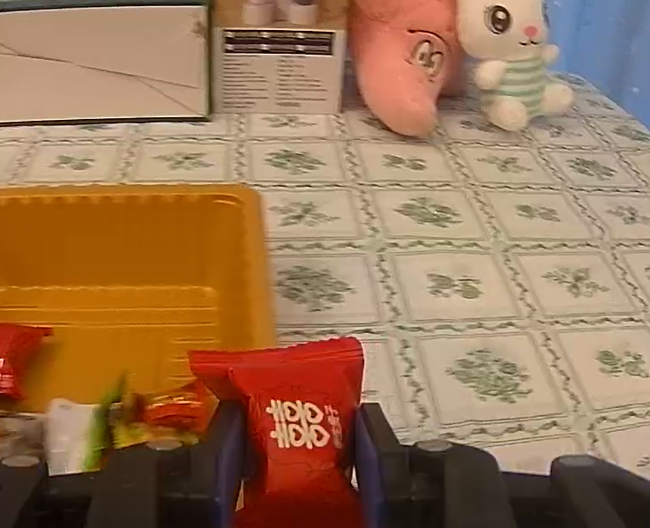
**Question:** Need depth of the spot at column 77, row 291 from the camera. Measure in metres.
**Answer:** The depth is 0.427 m.

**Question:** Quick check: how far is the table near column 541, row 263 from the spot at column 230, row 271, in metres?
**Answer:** Close to 0.241 m.

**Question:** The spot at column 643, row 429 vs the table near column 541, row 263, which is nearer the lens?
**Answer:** The closer one is the spot at column 643, row 429.

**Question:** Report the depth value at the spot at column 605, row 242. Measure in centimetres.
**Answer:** Estimated at 52.3 cm.

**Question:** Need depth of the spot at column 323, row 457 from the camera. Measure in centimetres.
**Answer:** Roughly 13.5 cm.

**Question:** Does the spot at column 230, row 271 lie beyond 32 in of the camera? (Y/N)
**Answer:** N

